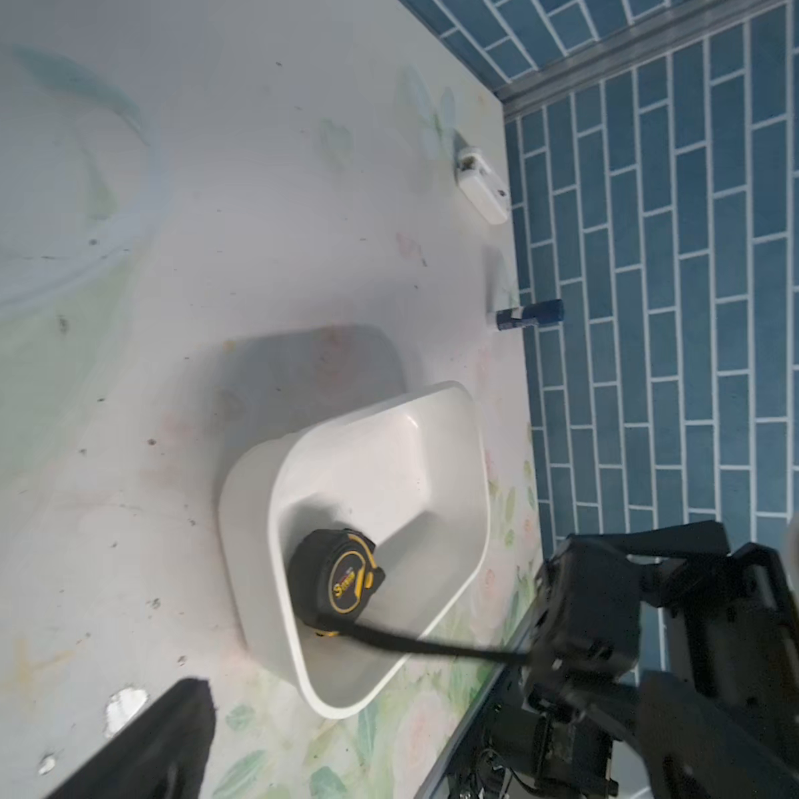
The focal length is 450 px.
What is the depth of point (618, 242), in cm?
64.7
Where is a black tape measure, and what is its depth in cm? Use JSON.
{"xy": [333, 572], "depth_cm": 29.1}
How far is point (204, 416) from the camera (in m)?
0.256
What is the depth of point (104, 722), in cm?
21.2
